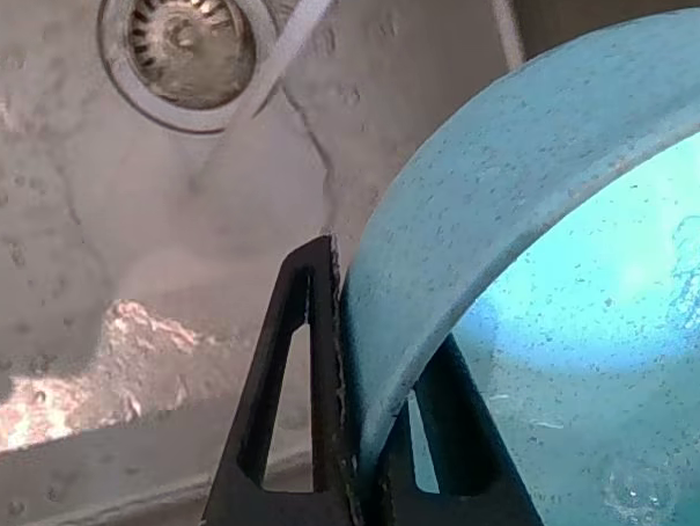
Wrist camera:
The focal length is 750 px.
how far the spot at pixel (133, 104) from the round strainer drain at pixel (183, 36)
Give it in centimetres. The spot at pixel (133, 104) and the round strainer drain at pixel (183, 36) are 5.8 cm apart.
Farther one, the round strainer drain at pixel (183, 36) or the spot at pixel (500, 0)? Measured from the camera, the farther of the round strainer drain at pixel (183, 36) and the spot at pixel (500, 0) is the spot at pixel (500, 0).
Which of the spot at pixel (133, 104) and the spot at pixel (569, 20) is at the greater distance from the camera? Of the spot at pixel (133, 104) and the spot at pixel (569, 20), the one with the larger depth is the spot at pixel (569, 20).
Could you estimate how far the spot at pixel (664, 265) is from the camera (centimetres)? From the viewpoint of this photo, the spot at pixel (664, 265) is 16.5 cm away.
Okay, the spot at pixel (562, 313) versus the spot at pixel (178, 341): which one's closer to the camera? In the comparison between the spot at pixel (562, 313) and the spot at pixel (178, 341), the closer to the camera is the spot at pixel (562, 313).
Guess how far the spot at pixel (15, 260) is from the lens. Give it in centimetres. The distance between the camera and the spot at pixel (15, 260) comes out to 40.2 cm.
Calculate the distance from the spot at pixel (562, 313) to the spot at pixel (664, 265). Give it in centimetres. The spot at pixel (562, 313) and the spot at pixel (664, 265) sit about 2.3 cm from each other.
